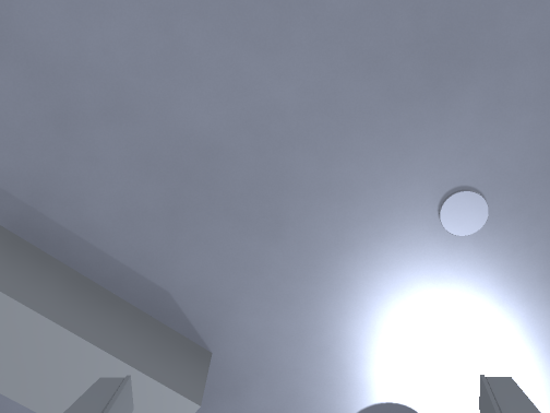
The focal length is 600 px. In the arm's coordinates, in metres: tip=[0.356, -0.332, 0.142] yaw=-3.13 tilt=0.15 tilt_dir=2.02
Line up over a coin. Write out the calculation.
Coin: pixel (464, 212)
Where the gripper would land: (302, 195)
Offset right in the image ≈ 0.077 m
Offset up in the image ≈ -0.011 m
Image right, in the arm's axes = (cos(yaw), sin(yaw)) = (cos(-3.13), sin(-3.13)) = (-1.000, -0.012)
Image up, in the arm's axes = (-sin(yaw), cos(yaw)) = (0.012, -1.000)
Move = offset right · image right + offset up · image up = 0.077 · (-1.000, -0.012) + (-0.011) · (0.012, -1.000) = (-0.077, 0.010) m
Target = tip + move = (0.356, -0.332) + (-0.077, 0.010) = (0.279, -0.322) m
Distance to move = √((-0.077)² + 0.010²) = 0.078 m
Lined up before moving (within 0.02 m)? 0.078 ≥ 0.02, so no
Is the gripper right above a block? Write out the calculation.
Block: pixel (56, 335)
Where the gripper would land: (302, 195)
Offset right in the image ≈ -0.109 m
Offset up in the image ≈ -0.046 m
Image right, in the arm's axes = (cos(yaw), sin(yaw)) = (cos(-3.13), sin(-3.13)) = (-1.000, -0.012)
Image up, in the arm's axes = (-sin(yaw), cos(yaw)) = (0.012, -1.000)
Move = offset right · image right + offset up · image up = -0.109 · (-1.000, -0.012) + (-0.046) · (0.012, -1.000) = (0.108, 0.047) m
Target = tip + move = (0.356, -0.332) + (0.108, 0.047) = (0.464, -0.285) m
Distance to move = √(0.108² + 0.047²) = 0.118 m
Lined up (within 0.02 m)? 0.118 ≥ 0.02, so no
